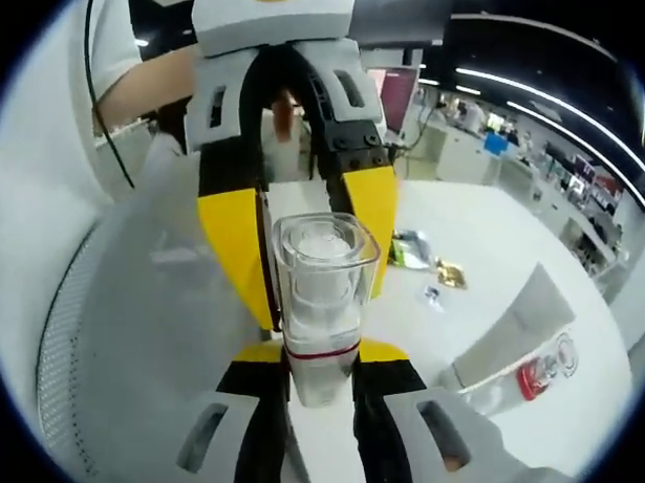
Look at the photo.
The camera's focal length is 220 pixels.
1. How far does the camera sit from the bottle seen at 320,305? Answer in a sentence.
The camera is separated from the bottle seen at 320,305 by 2.4 in.
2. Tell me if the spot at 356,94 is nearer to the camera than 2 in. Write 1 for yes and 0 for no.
0
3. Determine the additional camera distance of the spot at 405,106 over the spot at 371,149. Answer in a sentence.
The depth of the spot at 405,106 exceeds that of the spot at 371,149 by 17.4 in.
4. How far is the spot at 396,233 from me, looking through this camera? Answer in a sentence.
The camera is separated from the spot at 396,233 by 17.8 in.
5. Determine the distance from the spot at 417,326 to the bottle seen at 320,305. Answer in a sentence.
Measured in 3D, the distance from the spot at 417,326 to the bottle seen at 320,305 is 11.0 in.
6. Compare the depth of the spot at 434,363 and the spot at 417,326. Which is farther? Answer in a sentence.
As for the spot at 434,363 and the spot at 417,326, the farther away is the spot at 417,326.
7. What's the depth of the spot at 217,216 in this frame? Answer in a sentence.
Along the camera's viewing axis, the spot at 217,216 is 2.6 in out.
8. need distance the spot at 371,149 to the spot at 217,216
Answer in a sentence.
The spot at 217,216 lies at a distance from the spot at 371,149 of about 2.4 in.
